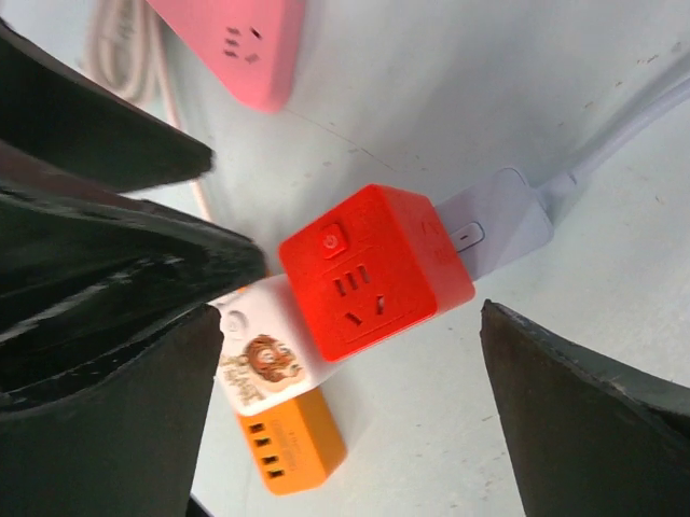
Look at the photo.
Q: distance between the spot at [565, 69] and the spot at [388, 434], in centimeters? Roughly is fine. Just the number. 23
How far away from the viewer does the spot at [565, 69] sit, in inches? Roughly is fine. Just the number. 9
